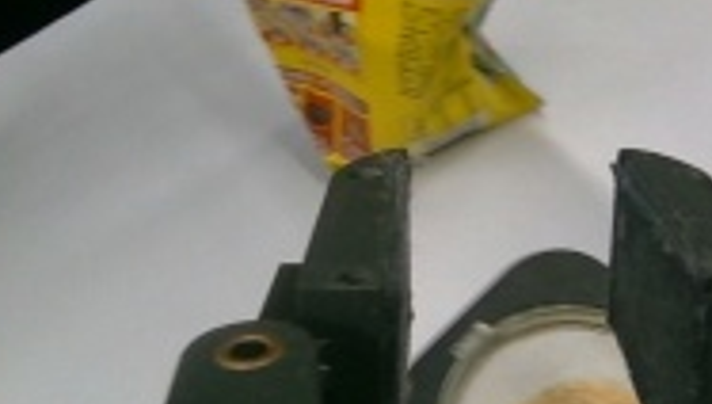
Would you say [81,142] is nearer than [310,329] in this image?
No

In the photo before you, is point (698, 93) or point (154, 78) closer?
point (698, 93)

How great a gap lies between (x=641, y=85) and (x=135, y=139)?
0.246 metres

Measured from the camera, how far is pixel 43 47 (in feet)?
1.655

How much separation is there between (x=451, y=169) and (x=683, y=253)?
26.9 centimetres

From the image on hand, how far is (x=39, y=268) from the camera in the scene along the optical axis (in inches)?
15.44

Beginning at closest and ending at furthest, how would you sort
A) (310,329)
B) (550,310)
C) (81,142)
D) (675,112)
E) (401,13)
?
(310,329), (550,310), (401,13), (675,112), (81,142)

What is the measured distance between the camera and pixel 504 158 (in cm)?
34.0

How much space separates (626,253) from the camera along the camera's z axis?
9.7 cm

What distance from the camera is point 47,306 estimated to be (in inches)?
14.81

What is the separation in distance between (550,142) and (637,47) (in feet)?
0.207

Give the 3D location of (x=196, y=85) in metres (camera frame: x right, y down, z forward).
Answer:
(-0.080, -0.060, 0.436)

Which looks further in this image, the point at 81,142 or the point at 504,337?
the point at 81,142

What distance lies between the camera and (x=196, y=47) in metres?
0.457

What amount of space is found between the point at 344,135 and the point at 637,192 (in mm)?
249

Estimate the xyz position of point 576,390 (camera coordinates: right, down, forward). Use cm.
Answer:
(5.2, 4.4, 19.0)

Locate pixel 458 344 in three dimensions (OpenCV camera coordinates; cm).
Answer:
(2.6, 3.5, 20.1)

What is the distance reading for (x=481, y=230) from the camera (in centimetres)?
32.2

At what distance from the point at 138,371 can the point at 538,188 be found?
0.173m

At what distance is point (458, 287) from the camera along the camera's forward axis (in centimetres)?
31.0

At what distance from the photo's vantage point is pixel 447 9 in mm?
272

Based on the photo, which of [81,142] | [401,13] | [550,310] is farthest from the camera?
[81,142]
